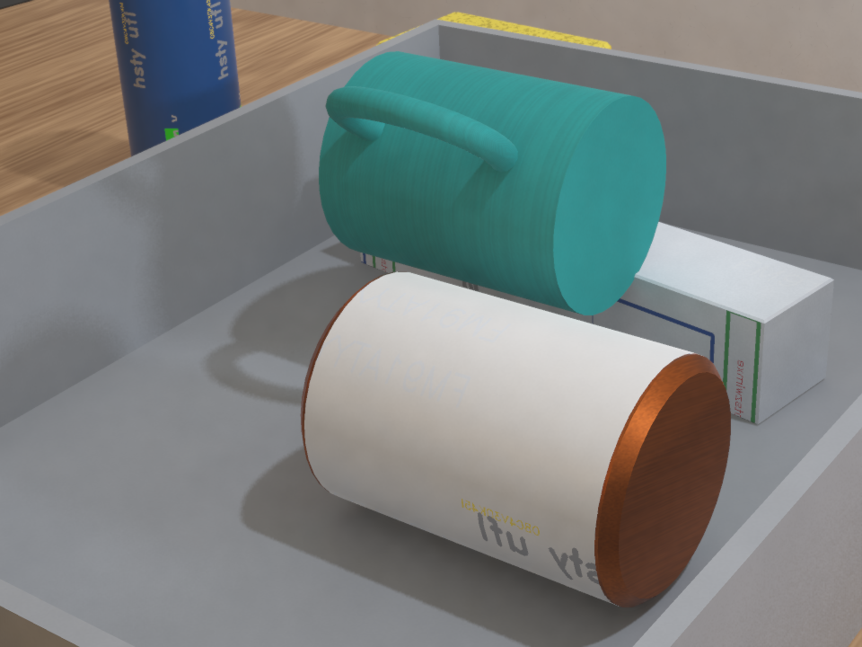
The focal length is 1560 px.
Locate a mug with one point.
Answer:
[504,196]

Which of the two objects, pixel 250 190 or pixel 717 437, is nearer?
pixel 717 437

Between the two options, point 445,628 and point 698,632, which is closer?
point 698,632

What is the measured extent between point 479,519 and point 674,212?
10.84 inches

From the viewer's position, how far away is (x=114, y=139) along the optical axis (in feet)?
2.65

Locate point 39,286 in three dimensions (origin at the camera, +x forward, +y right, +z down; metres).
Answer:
(0.551, -0.138, -0.013)

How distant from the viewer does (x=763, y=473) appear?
50.5 centimetres

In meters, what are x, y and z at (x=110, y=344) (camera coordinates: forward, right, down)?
(0.587, -0.121, 0.008)

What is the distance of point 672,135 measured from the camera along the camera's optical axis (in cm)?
65.8

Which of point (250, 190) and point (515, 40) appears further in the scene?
point (515, 40)

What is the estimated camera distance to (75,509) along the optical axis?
1.654 ft

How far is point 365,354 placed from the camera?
0.45 m

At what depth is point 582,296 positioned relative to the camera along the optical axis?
0.52 metres

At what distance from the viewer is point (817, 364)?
0.55 meters

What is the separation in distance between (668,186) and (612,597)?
28.3 cm

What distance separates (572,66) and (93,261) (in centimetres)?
23.0

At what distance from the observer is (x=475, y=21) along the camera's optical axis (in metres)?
0.83

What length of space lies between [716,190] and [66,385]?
0.916 feet
